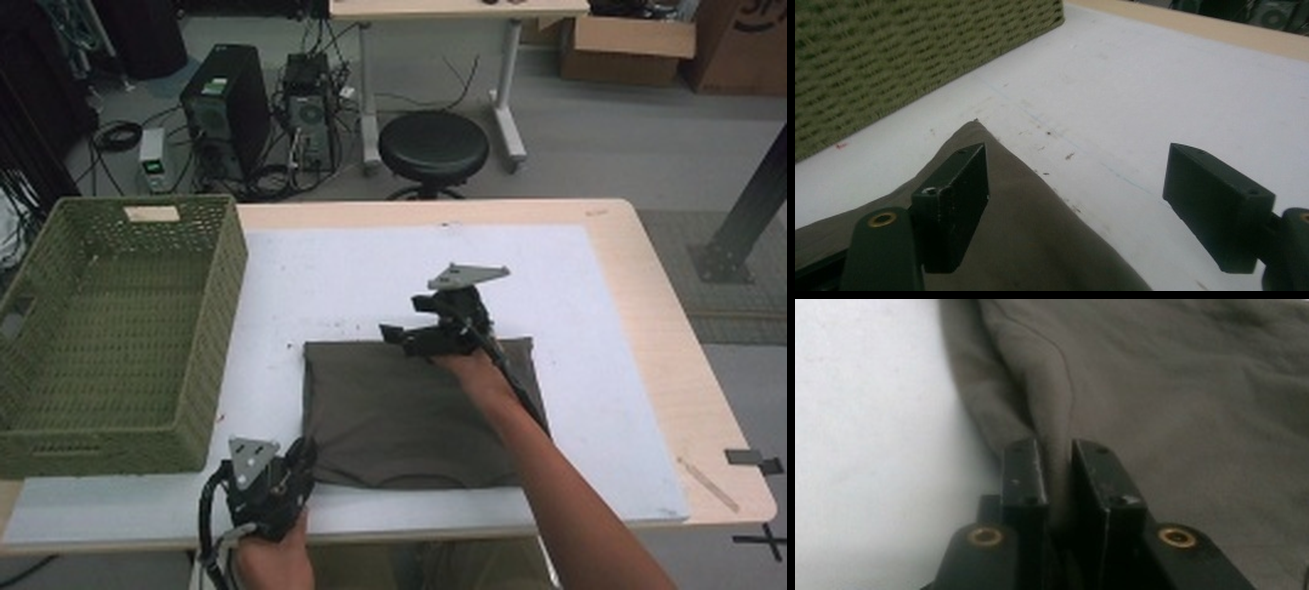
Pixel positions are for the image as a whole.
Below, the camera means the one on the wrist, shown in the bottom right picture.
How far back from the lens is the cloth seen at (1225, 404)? 7.8 inches
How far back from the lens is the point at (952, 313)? 7.2 inches
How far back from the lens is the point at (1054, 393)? 5.3 inches
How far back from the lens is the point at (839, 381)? 5.4 inches
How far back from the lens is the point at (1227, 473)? 6.7 inches
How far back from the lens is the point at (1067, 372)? 6.4 inches
